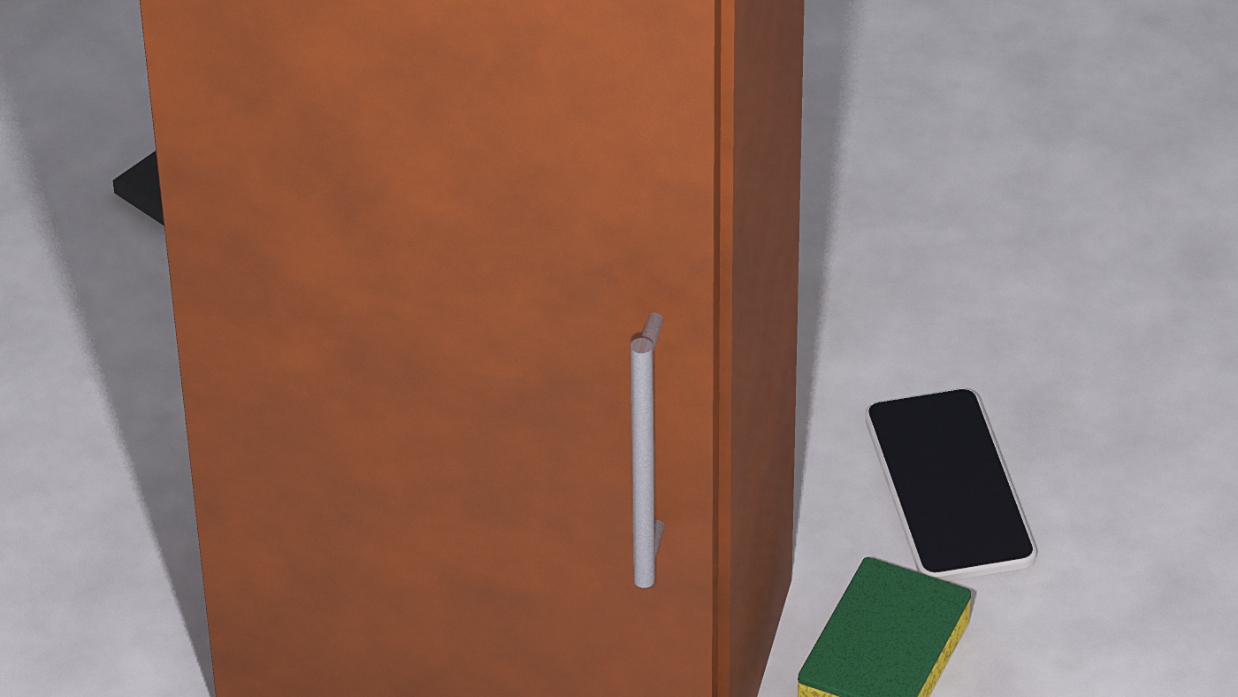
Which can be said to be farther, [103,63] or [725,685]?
[103,63]

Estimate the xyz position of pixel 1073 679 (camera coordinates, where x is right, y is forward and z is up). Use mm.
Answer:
(256, 2623, -187)

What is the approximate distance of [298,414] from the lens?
2.41m

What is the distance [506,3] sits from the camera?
2180 mm

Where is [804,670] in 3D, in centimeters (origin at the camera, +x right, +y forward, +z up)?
(10.3, 259.4, -17.9)

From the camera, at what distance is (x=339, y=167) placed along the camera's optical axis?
2.28m

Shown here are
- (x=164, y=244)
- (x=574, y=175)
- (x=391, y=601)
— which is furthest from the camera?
(x=164, y=244)

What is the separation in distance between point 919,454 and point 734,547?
32.3 cm

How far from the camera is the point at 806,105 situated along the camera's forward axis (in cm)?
297.1

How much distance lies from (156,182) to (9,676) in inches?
15.73

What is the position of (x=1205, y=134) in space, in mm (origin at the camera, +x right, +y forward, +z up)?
(371, 2947, 135)

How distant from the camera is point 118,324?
2.84 m

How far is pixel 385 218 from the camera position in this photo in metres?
2.30

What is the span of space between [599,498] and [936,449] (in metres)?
0.39

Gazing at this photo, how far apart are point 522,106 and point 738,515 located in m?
0.31

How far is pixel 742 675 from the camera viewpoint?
2.54 metres

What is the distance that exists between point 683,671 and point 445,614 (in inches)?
5.18

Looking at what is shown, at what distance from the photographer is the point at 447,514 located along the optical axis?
2.44 m

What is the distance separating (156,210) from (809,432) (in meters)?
0.44

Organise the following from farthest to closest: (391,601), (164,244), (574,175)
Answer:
1. (164,244)
2. (391,601)
3. (574,175)

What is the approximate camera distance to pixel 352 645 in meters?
2.53

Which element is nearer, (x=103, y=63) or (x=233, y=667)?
(x=233, y=667)
